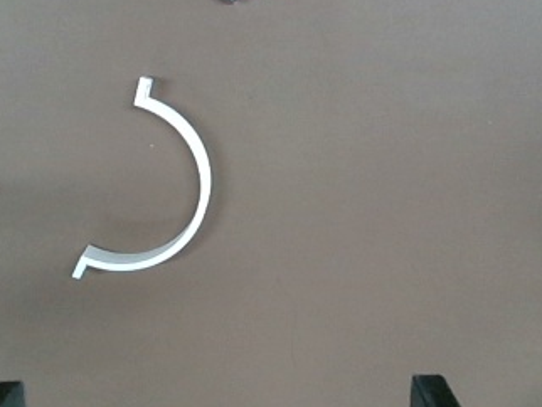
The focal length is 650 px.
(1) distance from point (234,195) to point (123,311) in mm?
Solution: 154 millimetres
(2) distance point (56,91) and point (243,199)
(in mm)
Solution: 194 millimetres
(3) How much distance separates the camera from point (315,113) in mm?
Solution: 583 millimetres
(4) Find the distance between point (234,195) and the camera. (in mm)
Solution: 600 millimetres
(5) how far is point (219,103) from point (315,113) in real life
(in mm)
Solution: 86 millimetres
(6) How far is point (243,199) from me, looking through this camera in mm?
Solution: 601 millimetres
